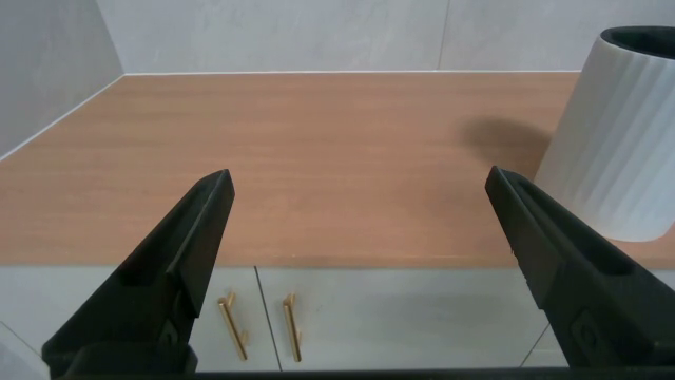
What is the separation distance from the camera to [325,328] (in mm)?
492

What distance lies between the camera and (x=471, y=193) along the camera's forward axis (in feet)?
1.516

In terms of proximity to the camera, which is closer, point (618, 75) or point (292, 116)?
point (618, 75)

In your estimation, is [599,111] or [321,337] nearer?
[599,111]

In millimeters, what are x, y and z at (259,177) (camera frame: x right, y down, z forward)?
(-112, -23, 490)

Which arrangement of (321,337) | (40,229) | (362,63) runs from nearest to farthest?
(40,229), (321,337), (362,63)

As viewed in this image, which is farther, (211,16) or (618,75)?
(211,16)

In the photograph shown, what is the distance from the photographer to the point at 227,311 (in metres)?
0.429

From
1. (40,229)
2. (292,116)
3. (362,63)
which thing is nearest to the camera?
(40,229)

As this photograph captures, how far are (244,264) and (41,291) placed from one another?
0.278 m

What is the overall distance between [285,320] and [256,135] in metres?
0.308

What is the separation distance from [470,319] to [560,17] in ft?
2.368

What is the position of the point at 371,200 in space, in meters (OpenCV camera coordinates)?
(0.045, 0.008, 0.450)

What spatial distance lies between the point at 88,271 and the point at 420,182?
43.2cm

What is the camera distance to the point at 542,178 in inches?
17.55

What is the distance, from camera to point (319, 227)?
41.0cm

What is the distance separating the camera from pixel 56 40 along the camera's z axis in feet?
2.124

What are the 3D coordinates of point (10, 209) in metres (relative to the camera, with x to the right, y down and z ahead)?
(-0.430, 0.021, 0.436)

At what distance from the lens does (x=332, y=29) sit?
2.561 feet

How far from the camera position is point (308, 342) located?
52.4 centimetres

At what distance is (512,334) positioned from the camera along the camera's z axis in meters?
0.510

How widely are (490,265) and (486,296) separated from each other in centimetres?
8.1

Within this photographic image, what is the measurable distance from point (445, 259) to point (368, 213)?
108 millimetres
